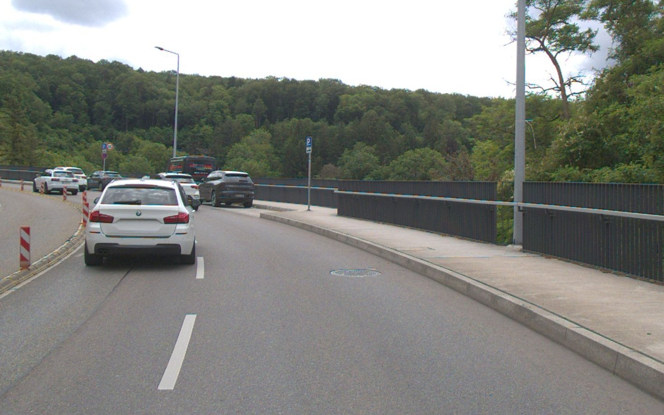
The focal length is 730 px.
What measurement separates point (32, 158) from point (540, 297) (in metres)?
76.3

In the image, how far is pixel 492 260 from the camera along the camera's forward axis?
40.7 feet

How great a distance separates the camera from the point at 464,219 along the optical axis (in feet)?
57.4

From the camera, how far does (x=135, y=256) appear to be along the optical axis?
11.4m

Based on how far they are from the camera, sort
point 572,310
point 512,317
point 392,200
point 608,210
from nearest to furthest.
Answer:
point 572,310 → point 512,317 → point 608,210 → point 392,200

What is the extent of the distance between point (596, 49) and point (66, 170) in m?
31.8

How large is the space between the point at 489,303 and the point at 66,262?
7.90m

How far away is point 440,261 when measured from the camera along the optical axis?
1222cm

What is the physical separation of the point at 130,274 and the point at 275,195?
30.6 m

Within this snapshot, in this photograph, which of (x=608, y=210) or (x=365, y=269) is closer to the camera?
(x=608, y=210)

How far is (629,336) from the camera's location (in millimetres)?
6554

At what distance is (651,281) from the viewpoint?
9923 mm

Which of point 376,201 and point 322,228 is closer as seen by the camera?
point 322,228

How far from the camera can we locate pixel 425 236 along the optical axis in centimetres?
1756

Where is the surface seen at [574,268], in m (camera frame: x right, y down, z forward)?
(3.76, 0.90, 11.36)

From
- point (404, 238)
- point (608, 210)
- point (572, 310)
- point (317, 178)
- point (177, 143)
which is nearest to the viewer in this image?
point (572, 310)

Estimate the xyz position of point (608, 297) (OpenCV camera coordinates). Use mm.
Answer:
(3277, 1015, 8681)

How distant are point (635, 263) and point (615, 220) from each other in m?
0.81

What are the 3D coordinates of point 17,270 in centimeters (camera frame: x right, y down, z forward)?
(-520, 99, 1221)

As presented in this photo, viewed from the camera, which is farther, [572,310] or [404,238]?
[404,238]

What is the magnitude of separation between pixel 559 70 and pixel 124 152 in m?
42.6

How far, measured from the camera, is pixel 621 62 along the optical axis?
23.2 metres

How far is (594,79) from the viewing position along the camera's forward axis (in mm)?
23393
